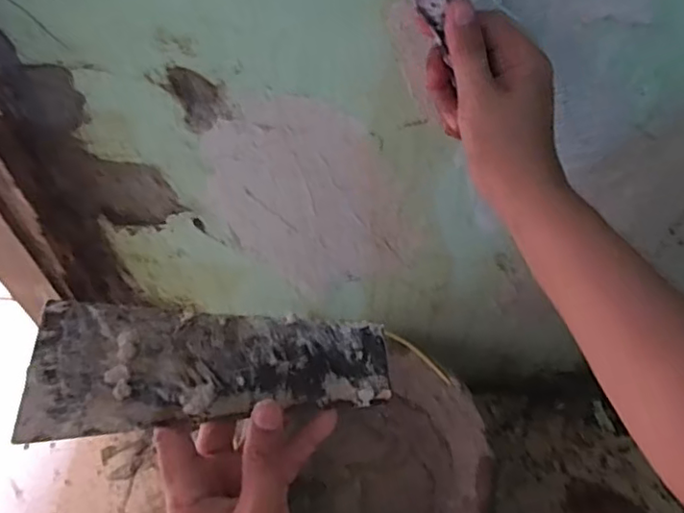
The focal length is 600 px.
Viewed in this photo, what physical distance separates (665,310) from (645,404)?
59 mm

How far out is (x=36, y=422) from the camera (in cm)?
33.3

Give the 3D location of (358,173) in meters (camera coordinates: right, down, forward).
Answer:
(0.016, -0.077, 0.553)

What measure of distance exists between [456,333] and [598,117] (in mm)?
384

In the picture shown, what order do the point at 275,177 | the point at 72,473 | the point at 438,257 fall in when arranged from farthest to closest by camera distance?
the point at 72,473
the point at 438,257
the point at 275,177

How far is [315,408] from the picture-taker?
0.364 meters

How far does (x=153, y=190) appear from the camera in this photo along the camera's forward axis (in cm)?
59.9

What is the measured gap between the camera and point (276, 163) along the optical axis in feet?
1.810

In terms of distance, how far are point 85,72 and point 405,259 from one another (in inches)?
14.47

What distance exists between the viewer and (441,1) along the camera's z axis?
1.209 ft

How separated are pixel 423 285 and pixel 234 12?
0.396 meters

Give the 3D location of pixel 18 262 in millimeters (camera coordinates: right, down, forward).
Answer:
(-335, 6, 621)

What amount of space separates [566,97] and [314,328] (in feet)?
0.862

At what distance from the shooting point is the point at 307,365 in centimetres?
37.3

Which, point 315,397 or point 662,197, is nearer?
point 315,397

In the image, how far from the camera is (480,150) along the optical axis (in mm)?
372

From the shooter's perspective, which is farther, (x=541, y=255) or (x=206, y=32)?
(x=206, y=32)

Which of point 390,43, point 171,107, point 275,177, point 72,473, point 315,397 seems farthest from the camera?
point 72,473

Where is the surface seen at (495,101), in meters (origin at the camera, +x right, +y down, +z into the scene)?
(0.094, -0.095, 0.362)

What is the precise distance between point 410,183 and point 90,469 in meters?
0.655

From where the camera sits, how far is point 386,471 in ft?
2.701

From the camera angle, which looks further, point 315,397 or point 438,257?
point 438,257

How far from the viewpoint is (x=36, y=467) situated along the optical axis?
2.903ft
